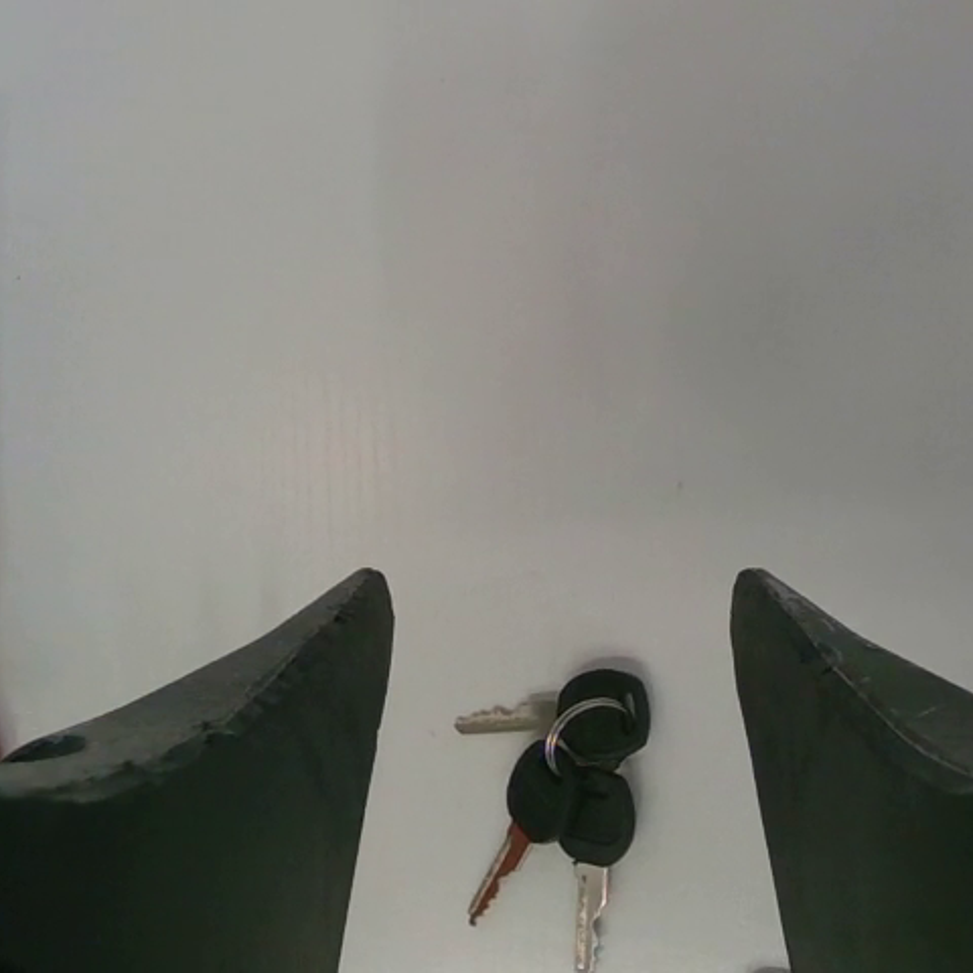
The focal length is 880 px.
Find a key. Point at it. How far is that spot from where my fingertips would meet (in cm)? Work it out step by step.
Where the fingertips would meet: at (558, 593), depth ≈ 14.9 cm
Key: at (607, 734), depth ≈ 21.9 cm
Forward = object depth − fingertip depth = 21.9 − 14.9 = 7.0 cm
Right of the fingertips ≈ 1.2 cm
Down from the fingertips ≈ 4.4 cm
Straight-line distance = √(forward² + right² + down²) = √(7.0² + 1.2² + 4.4²) = 8.4 cm
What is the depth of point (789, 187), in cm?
23.1
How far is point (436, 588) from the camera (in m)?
0.247
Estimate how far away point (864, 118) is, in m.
0.227
